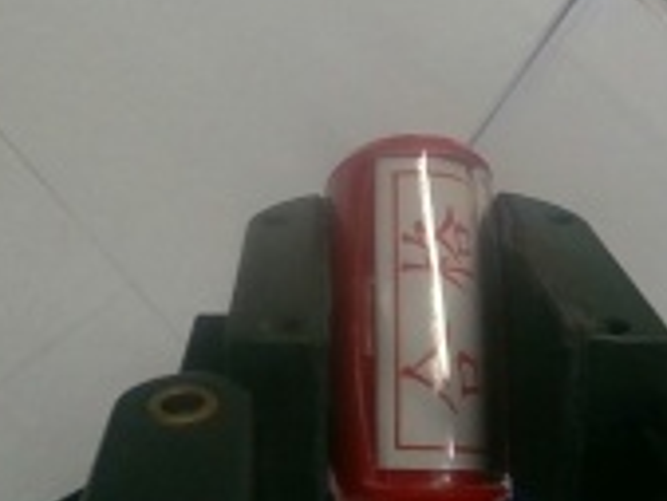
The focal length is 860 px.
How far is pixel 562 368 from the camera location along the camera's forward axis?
0.254 feet

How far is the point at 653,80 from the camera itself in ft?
0.874

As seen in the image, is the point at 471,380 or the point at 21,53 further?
the point at 21,53

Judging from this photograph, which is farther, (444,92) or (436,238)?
(444,92)

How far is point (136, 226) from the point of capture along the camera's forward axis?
0.746 feet

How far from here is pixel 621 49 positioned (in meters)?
0.271

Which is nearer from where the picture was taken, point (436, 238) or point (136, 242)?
point (436, 238)

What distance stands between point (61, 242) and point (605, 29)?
180 mm

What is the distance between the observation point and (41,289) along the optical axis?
0.217 metres

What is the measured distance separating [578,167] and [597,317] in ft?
0.592

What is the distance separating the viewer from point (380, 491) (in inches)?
3.55

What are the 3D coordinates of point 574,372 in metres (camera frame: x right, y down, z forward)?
(0.021, 0.011, 0.076)

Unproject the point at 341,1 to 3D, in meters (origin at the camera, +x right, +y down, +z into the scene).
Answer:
(0.003, -0.079, 0.269)

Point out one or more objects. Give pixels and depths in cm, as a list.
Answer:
- small red stamp [408,321]: 9.5 cm

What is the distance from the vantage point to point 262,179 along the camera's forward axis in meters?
0.238

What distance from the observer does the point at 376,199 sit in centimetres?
10.3

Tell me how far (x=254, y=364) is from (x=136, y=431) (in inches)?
0.52

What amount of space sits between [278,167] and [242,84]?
0.098 ft
